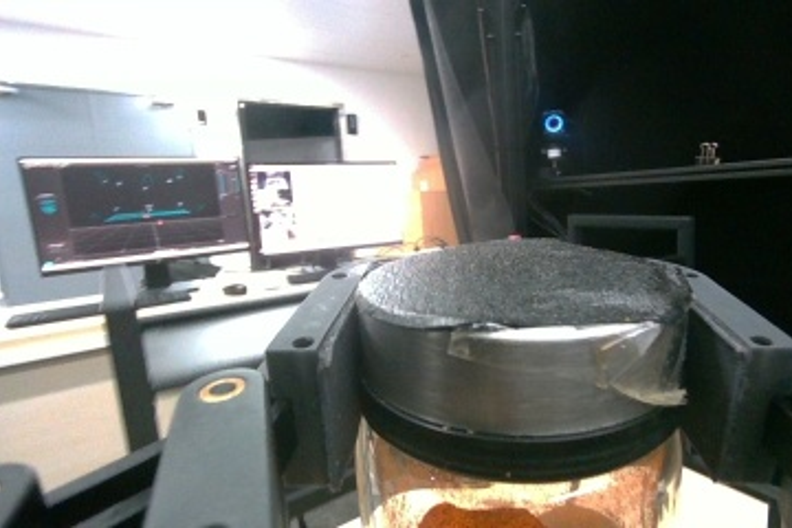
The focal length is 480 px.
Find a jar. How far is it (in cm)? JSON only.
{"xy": [524, 333], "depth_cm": 6.6}
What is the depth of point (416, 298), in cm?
7.9
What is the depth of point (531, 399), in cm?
6.6
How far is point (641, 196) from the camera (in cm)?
141.0
